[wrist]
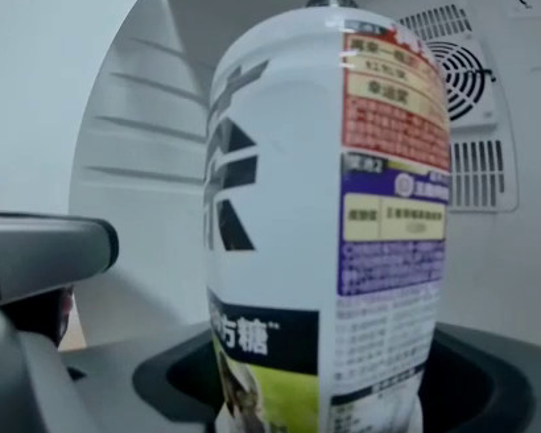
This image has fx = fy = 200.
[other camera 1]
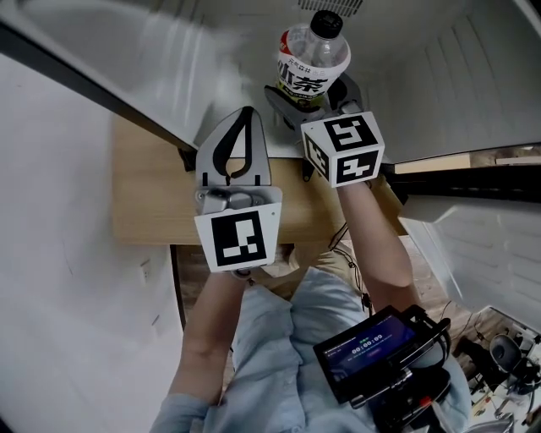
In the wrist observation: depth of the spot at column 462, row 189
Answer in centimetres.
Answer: About 10.0 centimetres.
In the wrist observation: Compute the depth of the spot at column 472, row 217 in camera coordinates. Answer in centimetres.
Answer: About 9.4 centimetres.
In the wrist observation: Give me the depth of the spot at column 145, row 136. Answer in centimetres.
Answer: About 16.4 centimetres.
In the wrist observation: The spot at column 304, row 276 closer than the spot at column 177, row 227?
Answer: Yes.
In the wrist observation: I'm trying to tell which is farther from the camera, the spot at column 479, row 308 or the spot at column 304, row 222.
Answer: The spot at column 479, row 308.
